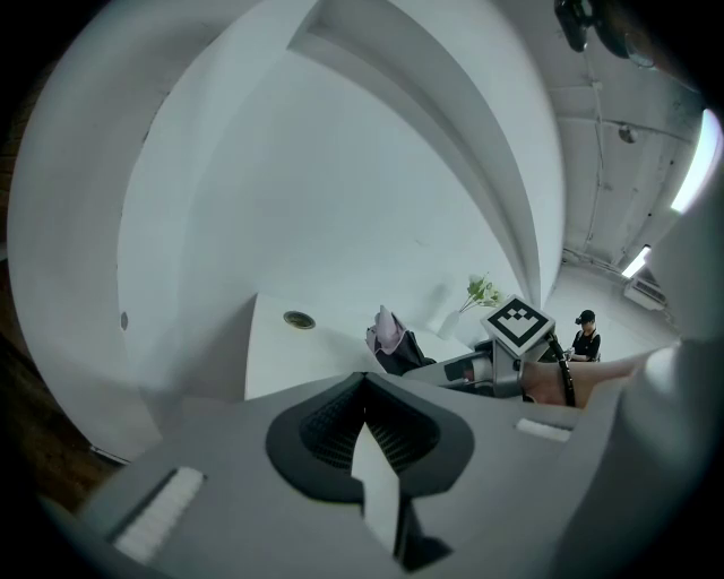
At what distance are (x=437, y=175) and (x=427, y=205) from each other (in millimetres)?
106

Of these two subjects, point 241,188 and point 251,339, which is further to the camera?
point 241,188

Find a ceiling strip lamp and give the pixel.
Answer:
(688,178)

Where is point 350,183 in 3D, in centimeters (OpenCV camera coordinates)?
(-2.7, -24.6, 36.3)

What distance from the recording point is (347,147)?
1.070 feet

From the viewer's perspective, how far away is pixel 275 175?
291 mm

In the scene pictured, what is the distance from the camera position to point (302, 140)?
28.2cm

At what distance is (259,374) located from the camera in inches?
6.95

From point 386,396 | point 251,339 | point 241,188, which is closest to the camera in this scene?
point 386,396

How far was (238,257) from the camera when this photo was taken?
317 mm

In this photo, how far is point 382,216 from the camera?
1.419 feet

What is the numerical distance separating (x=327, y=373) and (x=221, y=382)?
0.426 m

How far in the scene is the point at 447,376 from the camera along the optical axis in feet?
0.579

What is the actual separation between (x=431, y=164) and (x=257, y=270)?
1.862 feet

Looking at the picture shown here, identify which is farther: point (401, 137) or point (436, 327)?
point (436, 327)

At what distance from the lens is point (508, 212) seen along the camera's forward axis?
697 millimetres

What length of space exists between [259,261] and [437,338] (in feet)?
2.087

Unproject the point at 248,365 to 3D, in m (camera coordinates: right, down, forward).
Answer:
(-0.142, 0.097, 0.180)
